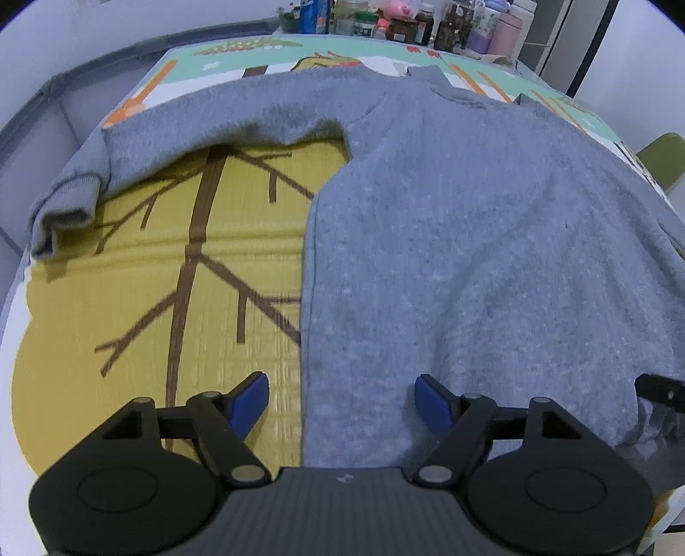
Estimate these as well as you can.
Operator: Distance of the patterned mat at <171, 278> relative to the spot at pixel <551, 305>?
Robot: 0.278m
Operator: How far away does the grey sweater at <471, 256> sit from the point where this was shot?
Robot: 0.218m
Operator: Estimate the camera's range to the spot at pixel <439, 72>.
Robot: 0.381m
Operator: farther from camera: the spot at pixel <438, 415> or the spot at pixel <512, 353>?
Robot: The spot at pixel <512, 353>
